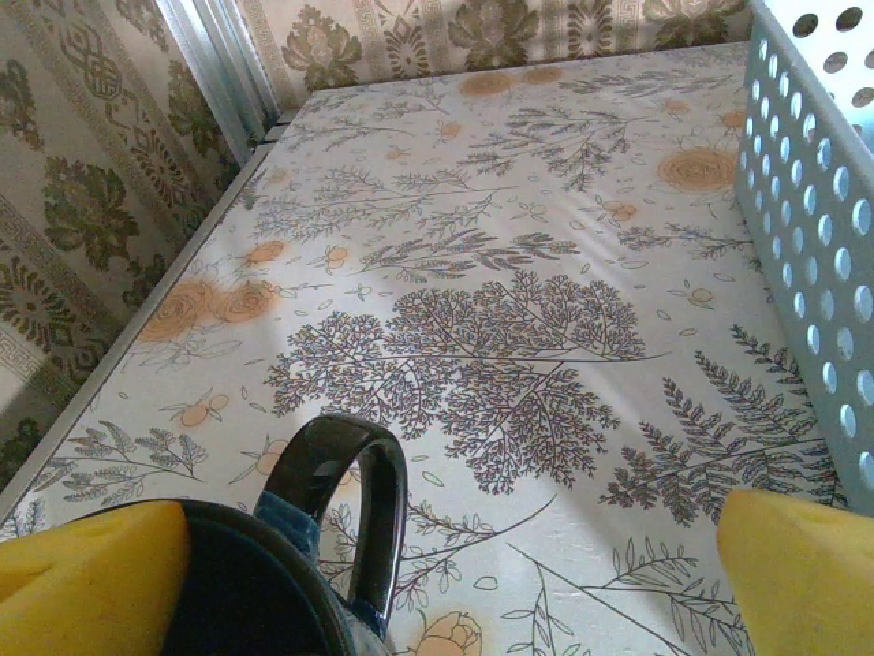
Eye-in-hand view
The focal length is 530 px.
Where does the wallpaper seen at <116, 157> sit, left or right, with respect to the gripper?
left
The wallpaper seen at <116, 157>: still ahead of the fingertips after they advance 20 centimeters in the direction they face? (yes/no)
yes
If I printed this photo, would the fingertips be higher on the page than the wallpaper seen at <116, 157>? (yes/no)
no
